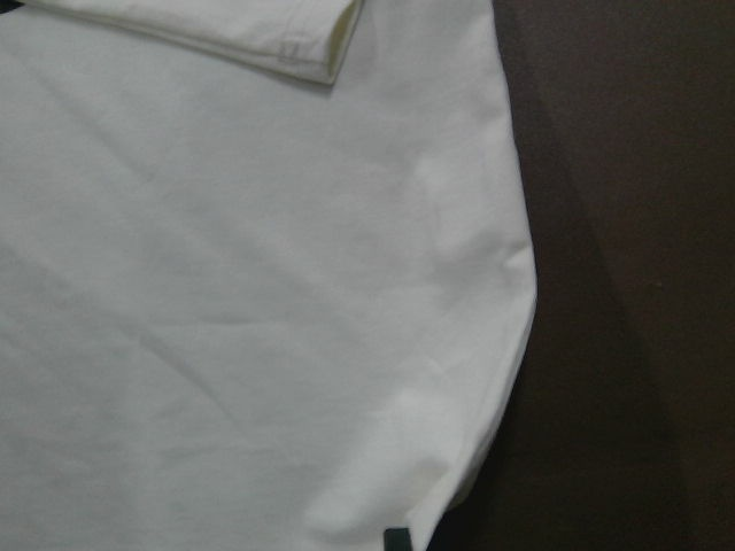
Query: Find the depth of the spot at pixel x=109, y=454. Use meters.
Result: 0.218 m
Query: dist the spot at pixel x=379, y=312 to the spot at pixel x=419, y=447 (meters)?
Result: 0.050 m
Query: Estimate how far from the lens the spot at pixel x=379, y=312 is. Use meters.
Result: 0.196 m
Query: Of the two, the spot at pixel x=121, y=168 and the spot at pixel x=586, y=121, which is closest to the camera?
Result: The spot at pixel x=586, y=121
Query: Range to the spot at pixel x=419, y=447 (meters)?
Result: 0.189 m
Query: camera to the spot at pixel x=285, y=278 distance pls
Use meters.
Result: 0.203 m
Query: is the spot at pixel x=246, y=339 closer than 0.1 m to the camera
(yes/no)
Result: No
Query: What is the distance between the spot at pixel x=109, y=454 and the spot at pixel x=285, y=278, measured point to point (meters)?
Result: 0.105 m
